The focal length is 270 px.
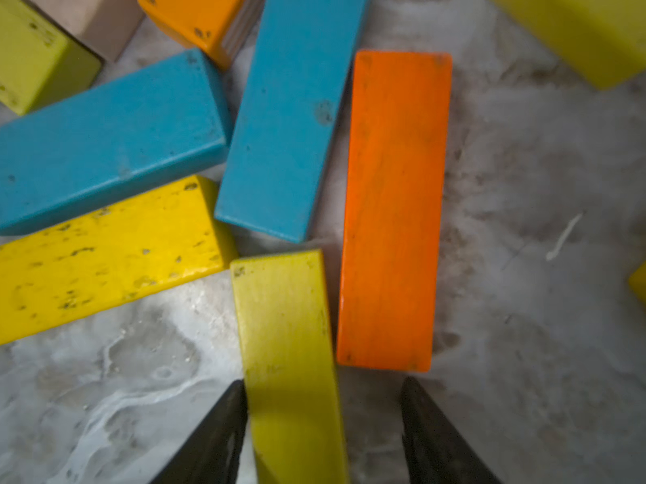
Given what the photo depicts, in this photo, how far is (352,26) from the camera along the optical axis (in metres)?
0.08

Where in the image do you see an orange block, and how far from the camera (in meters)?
(393,209), 0.082 meters

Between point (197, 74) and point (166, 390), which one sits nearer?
point (197, 74)

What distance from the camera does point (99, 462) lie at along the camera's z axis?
10.6cm

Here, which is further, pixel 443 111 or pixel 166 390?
pixel 166 390

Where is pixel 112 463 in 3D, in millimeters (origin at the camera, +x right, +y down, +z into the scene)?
(-81, 79, 105)

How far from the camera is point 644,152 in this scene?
3.47 inches

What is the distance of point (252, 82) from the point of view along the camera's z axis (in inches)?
3.19

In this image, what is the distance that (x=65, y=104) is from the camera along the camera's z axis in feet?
0.28

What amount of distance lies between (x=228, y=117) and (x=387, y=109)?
0.170 ft

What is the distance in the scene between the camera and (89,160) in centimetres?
8.6

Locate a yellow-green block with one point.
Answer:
[291,355]

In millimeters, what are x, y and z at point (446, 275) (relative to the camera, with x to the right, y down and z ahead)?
(43, 11, 94)

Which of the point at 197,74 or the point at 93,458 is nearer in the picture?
the point at 197,74

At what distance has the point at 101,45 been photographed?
0.296ft

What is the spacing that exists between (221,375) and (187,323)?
22 mm

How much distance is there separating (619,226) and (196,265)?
139 millimetres

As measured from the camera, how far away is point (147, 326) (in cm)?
10.2
